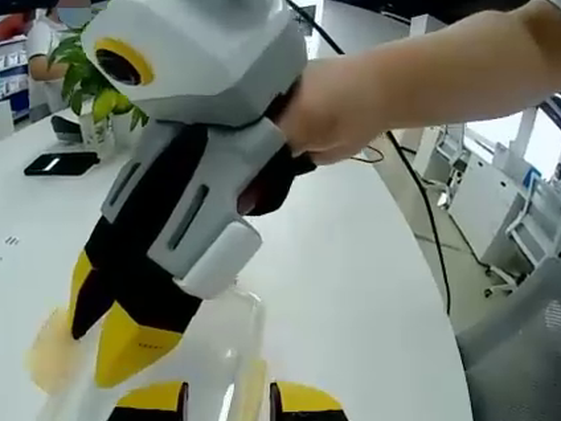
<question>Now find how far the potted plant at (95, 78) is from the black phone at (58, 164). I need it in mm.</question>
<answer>Roughly 189mm.</answer>
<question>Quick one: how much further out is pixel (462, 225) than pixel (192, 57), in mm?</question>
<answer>The gap is 2342mm.</answer>
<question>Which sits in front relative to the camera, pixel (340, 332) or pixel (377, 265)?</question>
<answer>The closer one is pixel (340, 332).</answer>
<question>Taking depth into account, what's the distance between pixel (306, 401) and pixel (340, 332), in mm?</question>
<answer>roughly 181mm</answer>
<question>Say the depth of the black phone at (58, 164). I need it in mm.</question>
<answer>Somewhere near 426mm.</answer>
